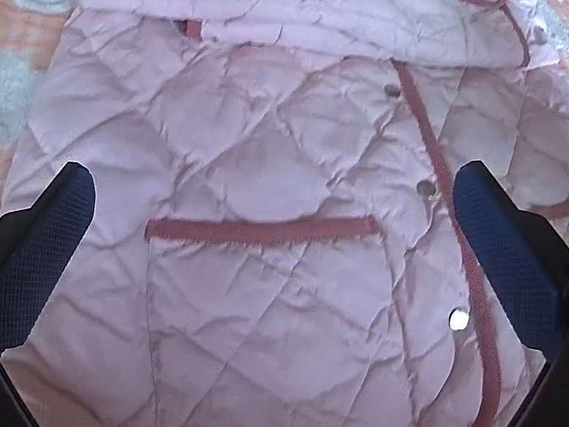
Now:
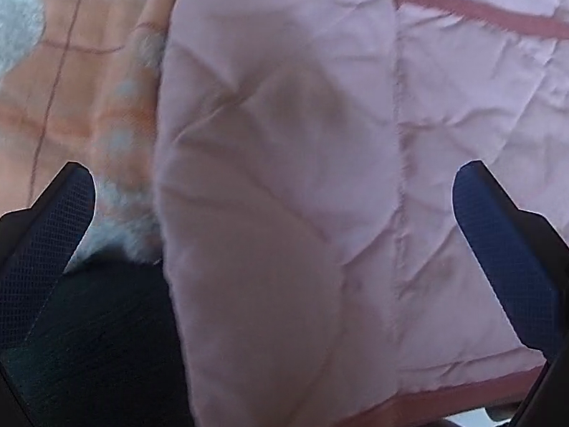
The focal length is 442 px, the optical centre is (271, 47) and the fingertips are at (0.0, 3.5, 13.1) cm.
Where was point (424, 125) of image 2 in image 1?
[169, 332]
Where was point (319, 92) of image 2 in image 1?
[79, 319]
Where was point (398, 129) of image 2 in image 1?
[148, 336]
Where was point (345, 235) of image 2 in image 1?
[109, 411]
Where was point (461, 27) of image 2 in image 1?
[199, 255]
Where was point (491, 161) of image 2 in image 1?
[228, 357]
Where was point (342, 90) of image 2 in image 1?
[96, 317]
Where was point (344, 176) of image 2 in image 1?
[102, 375]
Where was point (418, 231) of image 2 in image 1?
[169, 406]
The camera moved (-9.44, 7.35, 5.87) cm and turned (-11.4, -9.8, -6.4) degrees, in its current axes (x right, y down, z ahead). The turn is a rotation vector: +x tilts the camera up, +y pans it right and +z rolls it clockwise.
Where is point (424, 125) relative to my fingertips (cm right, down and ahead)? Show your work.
Same point in image 1: (169, 332)
Lens distortion: too large to triangulate
Depth by eye ≈ 16.6 cm
Right of the camera ≈ 6.1 cm
Down from the camera ≈ 3.1 cm
Offset = (right, down, depth) - fingertips = (6.1, 3.1, 16.6) - (0.0, 3.5, 13.1) = (6.1, -0.4, 3.5) cm
If I closed now, would that point be between the fingertips? no
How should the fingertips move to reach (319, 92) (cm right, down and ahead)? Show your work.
Same point in image 1: (79, 319)
Lens distortion: too large to triangulate
Depth by eye ≈ 15.8 cm
Right of the camera = (x - centre x) · depth / focal length = (319 - 271) · 15.8 / 442 = 1.7 cm
Down from the camera = (y - centre y) · depth / focal length = (92 - 47) · 15.8 / 442 = 1.6 cm
Offset = (right, down, depth) - fingertips = (1.7, 1.6, 15.8) - (0.0, 3.5, 13.1) = (1.7, -1.9, 2.7) cm
If I closed now, would that point be between the fingertips? no
